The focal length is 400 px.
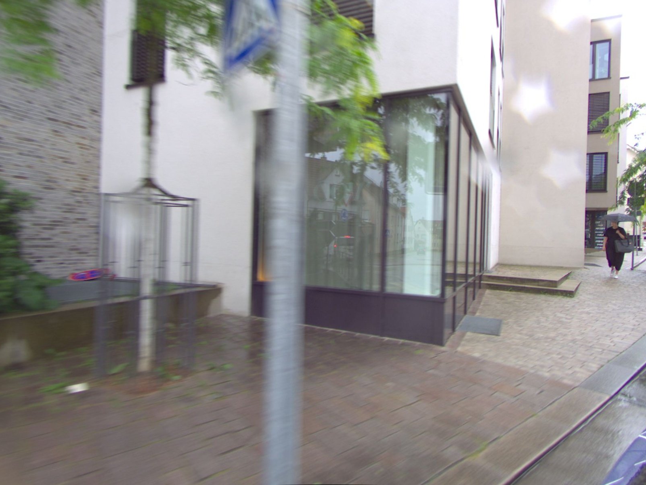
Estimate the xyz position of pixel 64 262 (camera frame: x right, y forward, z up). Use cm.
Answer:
(-472, 742, -34)

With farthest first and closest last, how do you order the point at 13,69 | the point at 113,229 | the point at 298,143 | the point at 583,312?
the point at 583,312
the point at 113,229
the point at 13,69
the point at 298,143

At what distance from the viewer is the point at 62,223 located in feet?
25.1

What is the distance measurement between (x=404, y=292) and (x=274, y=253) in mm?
2475

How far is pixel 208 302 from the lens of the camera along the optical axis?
21.1ft

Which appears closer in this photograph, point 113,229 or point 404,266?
point 113,229

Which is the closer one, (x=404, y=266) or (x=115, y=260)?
(x=115, y=260)

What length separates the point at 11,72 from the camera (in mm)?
2142

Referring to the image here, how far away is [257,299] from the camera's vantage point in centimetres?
651

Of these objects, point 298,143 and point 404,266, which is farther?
point 404,266

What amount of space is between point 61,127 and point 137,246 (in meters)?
5.43

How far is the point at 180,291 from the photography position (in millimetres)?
7056

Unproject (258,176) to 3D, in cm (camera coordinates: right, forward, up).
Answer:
(-104, 650, 104)

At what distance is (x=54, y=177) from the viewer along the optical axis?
7.32 meters

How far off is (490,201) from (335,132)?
28.4 ft

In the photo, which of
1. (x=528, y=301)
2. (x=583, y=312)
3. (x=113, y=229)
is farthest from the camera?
(x=528, y=301)

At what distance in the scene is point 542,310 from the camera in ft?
24.3

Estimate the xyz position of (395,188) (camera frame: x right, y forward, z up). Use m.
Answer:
(1.08, 5.91, 0.77)

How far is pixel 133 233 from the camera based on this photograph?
3511mm

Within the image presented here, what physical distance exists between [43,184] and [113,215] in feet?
15.5

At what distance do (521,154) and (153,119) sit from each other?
49.1 ft

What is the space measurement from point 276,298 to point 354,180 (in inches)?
85.0

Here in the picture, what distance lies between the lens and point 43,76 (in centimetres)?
225
